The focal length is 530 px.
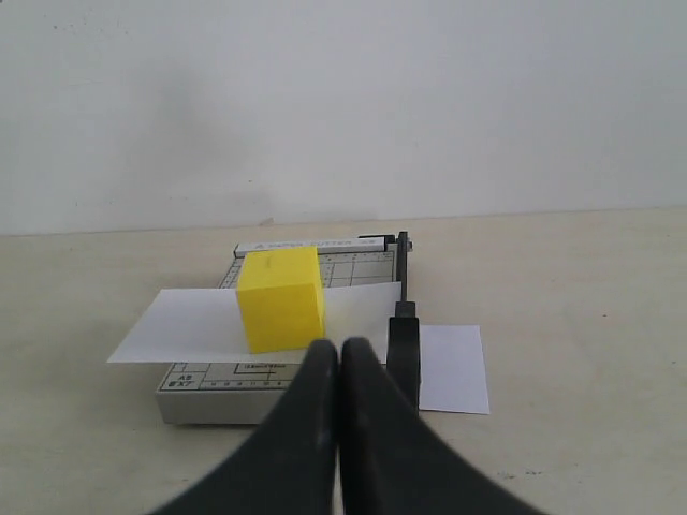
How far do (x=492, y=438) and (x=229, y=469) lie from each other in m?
0.338

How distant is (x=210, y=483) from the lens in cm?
6.5

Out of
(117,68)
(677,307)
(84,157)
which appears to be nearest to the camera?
(677,307)

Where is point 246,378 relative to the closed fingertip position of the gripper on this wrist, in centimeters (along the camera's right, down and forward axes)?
(-7.0, 7.4, 27.2)

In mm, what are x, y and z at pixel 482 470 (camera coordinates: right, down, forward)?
(91, 152, 345)

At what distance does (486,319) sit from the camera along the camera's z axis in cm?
48.3

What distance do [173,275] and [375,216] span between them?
264 millimetres

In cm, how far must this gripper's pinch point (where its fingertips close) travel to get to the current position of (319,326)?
29.1

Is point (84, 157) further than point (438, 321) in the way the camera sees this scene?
Yes

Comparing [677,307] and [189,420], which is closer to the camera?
[189,420]

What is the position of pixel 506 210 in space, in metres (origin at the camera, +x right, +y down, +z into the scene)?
(0.208, -0.031, 0.670)

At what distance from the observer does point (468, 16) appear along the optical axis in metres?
0.568

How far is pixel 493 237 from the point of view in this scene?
61.9cm

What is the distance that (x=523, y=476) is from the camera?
336 mm

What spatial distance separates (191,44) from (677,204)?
0.606 m

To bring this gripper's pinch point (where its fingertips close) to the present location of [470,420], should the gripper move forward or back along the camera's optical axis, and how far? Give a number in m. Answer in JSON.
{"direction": "forward", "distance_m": 0.262}

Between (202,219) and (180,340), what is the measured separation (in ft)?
1.049

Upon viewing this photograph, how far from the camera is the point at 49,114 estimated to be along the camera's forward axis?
0.694 meters

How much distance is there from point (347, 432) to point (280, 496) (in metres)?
0.036

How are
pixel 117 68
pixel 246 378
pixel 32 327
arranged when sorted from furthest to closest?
1. pixel 117 68
2. pixel 32 327
3. pixel 246 378

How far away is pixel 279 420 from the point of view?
0.270 feet

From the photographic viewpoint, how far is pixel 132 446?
1.300 feet

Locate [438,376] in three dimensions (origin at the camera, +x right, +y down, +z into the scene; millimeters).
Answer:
(78, 113, 425)

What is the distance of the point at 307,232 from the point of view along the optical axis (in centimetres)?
69.3

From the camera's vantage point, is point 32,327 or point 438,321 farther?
point 32,327

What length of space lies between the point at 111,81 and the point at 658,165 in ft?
2.173

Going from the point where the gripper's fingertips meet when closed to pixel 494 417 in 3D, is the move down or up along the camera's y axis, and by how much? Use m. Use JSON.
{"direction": "down", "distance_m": 0.099}
